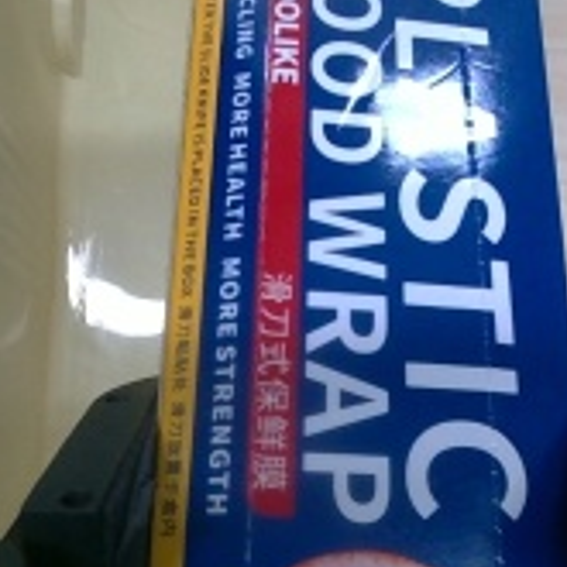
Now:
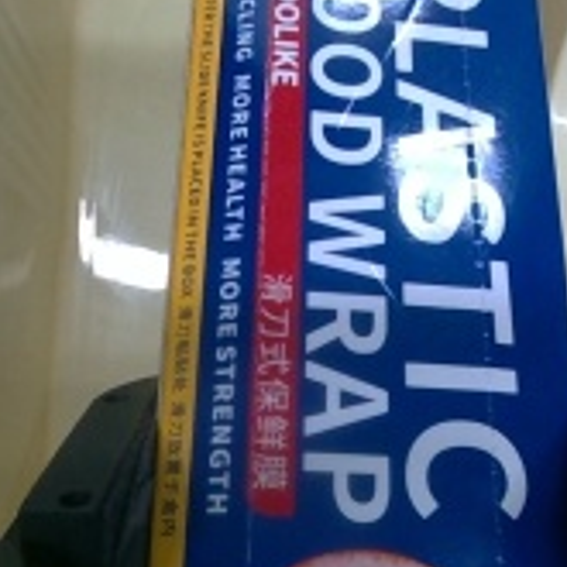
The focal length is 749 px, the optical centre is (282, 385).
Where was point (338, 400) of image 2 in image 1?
moved
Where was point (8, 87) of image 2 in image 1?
[1, 186]
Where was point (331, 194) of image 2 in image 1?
moved
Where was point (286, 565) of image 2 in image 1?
moved
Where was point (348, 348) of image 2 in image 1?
moved
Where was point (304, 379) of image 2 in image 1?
moved
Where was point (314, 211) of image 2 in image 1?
moved
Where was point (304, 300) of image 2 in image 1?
moved
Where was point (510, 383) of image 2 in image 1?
moved
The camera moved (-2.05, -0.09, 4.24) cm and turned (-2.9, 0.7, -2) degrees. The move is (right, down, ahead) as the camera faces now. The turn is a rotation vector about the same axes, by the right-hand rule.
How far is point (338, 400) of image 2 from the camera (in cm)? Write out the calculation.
In image 1: it moved, so can't triangulate
Estimated depth ≈ 9.0 cm
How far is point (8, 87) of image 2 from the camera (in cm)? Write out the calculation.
In image 1: (1, 186)
Lens distortion: small
Without the rotation = (1, 186) rotated by (2.9, -0.7, 2) degrees = (-6, 134)
Disparity in y = 134 - 87 = 47 px
Pixels from centre = 134 - 385 = -251 px
Depth = (focal length * move down - pixels from centre * move ahead) / disparity = (749 * (-0.09) - (-251) * 4.24) / 47 = (-67.41 - (-1064.24)) / 47 = 996.83 / 47 = 21.2 cm
